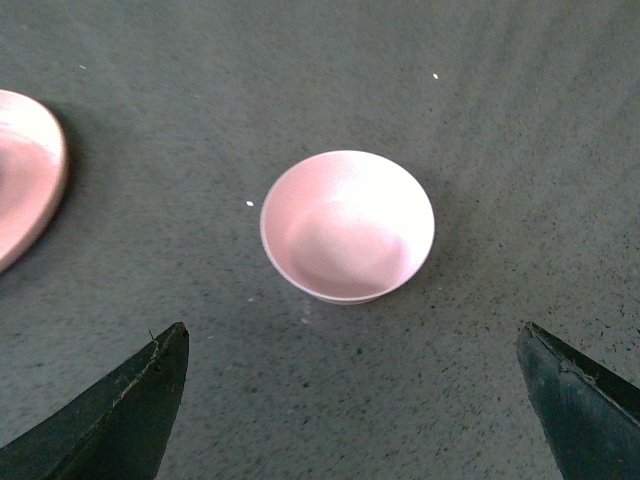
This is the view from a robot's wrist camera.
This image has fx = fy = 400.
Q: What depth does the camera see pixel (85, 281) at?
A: I'd say 0.31 metres.
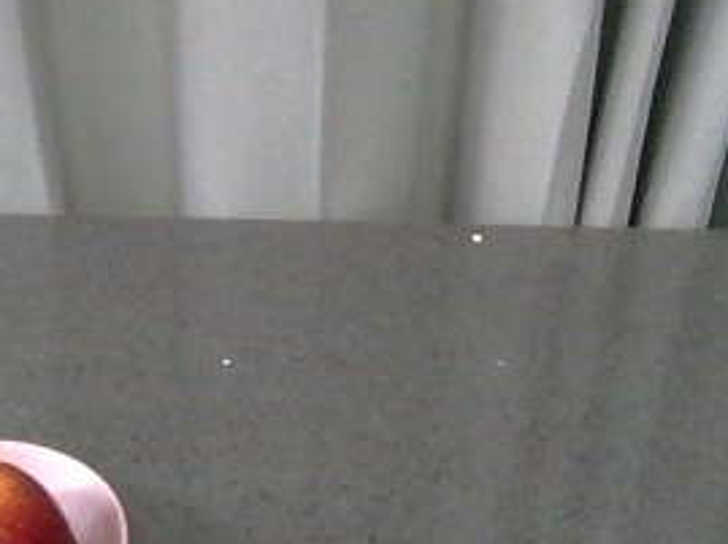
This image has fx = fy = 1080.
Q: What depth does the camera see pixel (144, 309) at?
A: I'd say 0.62 metres.
